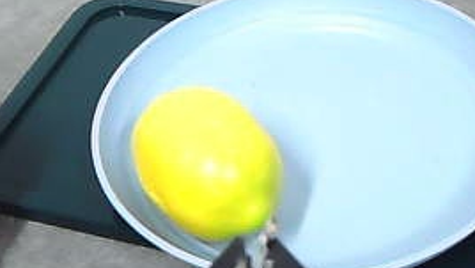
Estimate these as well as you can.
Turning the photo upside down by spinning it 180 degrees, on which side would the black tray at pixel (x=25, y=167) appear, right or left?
Right.
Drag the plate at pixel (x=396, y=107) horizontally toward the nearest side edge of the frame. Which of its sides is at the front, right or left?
Right.
